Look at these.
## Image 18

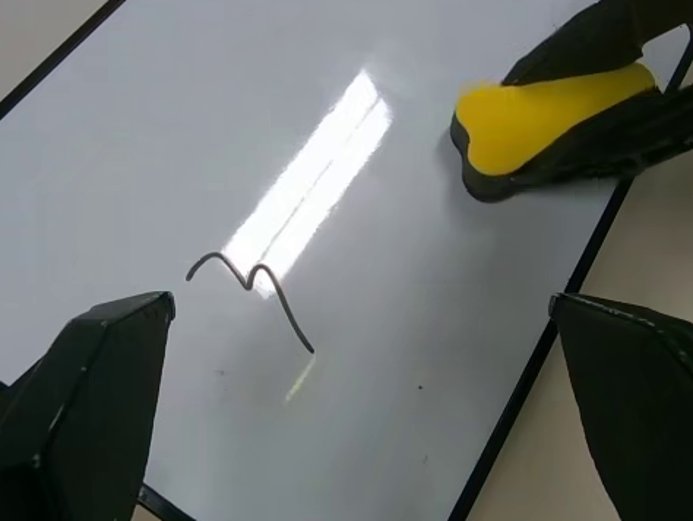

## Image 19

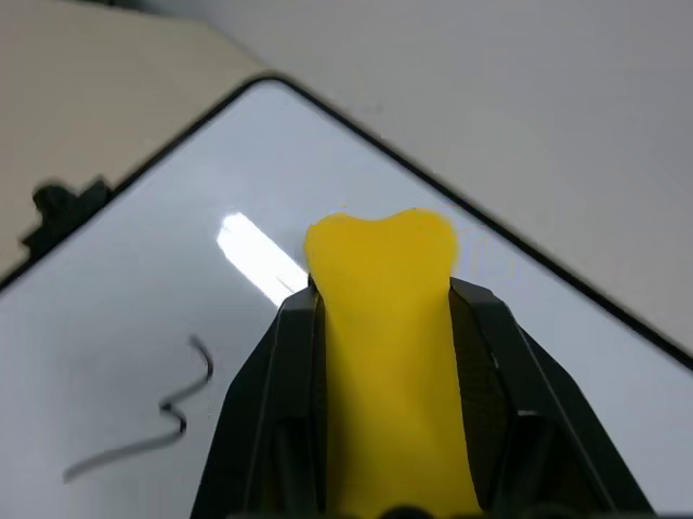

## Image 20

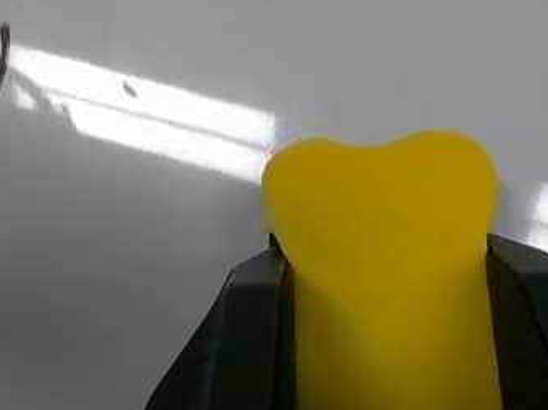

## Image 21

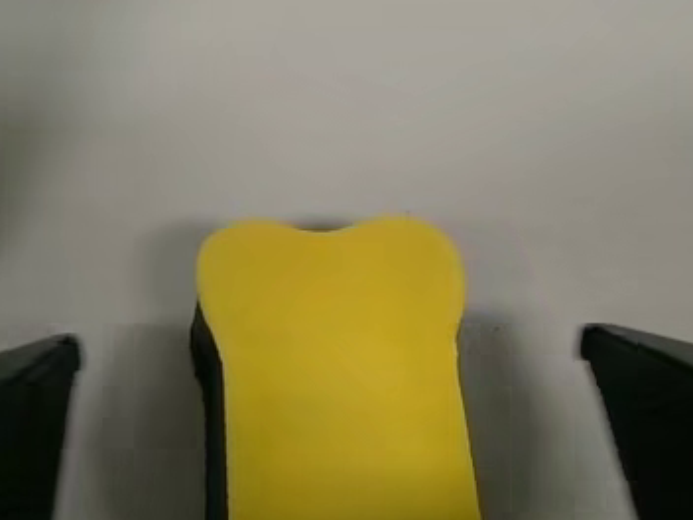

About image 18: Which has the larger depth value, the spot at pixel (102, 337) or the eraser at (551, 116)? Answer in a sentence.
The eraser at (551, 116) sits farther back.
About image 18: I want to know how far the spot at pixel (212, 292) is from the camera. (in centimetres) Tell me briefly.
About 17.8 centimetres from the camera.
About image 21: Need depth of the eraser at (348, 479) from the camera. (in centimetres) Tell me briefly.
Looks like 9.3 centimetres.
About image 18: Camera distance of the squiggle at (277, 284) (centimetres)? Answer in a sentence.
That's 18.2 centimetres.
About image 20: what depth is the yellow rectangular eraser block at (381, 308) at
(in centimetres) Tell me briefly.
Around 8.6 centimetres.
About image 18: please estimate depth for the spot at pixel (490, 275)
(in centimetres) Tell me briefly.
Roughly 19.8 centimetres from the viewpoint.
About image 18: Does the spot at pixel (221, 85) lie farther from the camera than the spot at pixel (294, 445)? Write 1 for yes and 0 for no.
1
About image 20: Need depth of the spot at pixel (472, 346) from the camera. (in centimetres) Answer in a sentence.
That's 8.4 centimetres.
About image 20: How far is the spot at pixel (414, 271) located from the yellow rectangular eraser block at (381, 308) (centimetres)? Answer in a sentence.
It's about 0.7 centimetres.
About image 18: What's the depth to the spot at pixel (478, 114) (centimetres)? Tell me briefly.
Estimated at 18.9 centimetres.
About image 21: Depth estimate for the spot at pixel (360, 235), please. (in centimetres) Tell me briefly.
10.6 centimetres from the camera.
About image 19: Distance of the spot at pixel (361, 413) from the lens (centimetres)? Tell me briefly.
Estimated at 8.5 centimetres.
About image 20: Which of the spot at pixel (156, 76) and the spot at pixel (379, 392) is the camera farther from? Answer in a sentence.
The spot at pixel (156, 76) lies farther out.
